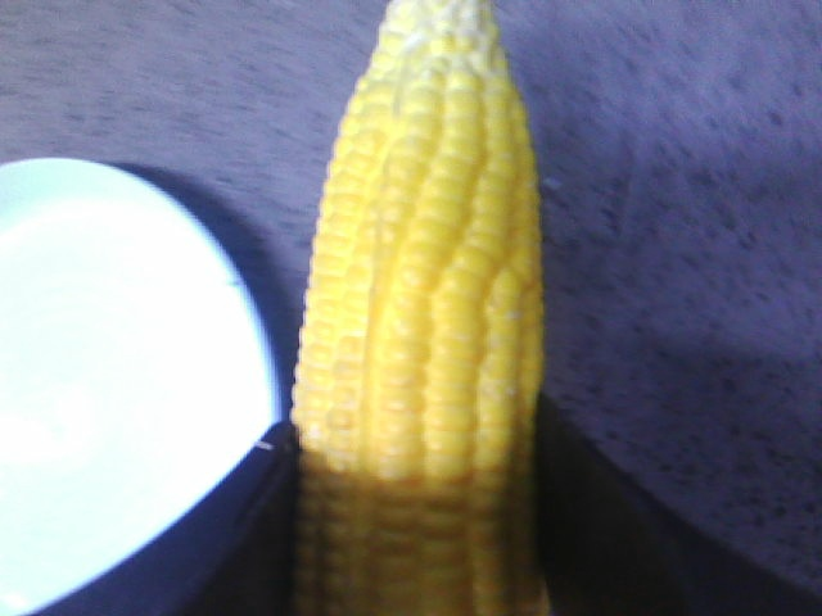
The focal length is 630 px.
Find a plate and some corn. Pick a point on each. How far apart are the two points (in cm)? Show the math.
Plate: pixel (138, 384), depth ~ 21.7 cm
Corn: pixel (420, 362), depth ~ 10.1 cm
Difference across the image ~ 9.6 cm
Depth difference = 21.7 - 10.1 = 11.6 cm
Distance = sqrt(difference across the image**2 + depth difference**2) = sqrt(9.6**2 + 11.6**2) = 15.1 cm
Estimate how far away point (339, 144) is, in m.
0.12
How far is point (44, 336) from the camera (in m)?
0.23
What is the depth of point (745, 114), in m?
0.18
